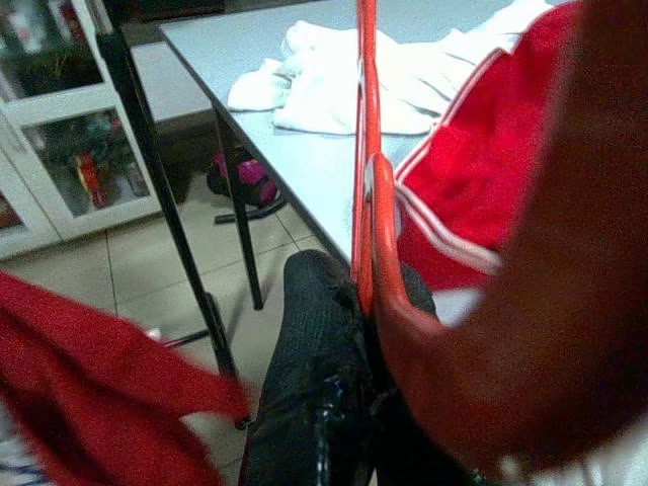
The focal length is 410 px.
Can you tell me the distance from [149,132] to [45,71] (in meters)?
0.66

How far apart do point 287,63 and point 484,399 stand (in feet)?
1.30

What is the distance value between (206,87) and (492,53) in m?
0.29

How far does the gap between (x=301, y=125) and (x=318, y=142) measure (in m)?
0.03

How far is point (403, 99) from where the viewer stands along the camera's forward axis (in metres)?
0.36

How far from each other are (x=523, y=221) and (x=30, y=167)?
1358mm

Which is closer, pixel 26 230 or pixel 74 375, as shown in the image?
pixel 74 375

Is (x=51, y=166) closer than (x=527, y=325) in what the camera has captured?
No

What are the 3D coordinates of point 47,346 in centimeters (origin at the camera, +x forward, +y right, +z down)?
(24.1, -15.9, 6.2)

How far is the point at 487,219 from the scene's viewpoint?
0.21 m

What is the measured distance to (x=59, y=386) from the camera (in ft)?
0.81

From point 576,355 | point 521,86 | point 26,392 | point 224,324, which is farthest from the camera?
point 224,324

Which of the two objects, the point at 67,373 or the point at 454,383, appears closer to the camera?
the point at 454,383

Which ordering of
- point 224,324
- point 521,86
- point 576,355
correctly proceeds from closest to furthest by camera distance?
1. point 576,355
2. point 521,86
3. point 224,324

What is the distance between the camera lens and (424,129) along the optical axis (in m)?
0.33

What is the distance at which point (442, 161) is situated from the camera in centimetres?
27.5

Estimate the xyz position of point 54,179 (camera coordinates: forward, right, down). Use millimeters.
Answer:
(1195, -771, -174)

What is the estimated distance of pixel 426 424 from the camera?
0.07 metres

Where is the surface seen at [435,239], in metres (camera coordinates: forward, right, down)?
(0.195, 0.055, 0.000)

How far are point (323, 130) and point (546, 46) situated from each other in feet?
0.59

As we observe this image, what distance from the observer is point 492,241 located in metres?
0.20

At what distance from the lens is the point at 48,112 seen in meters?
1.07

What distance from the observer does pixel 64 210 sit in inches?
48.80
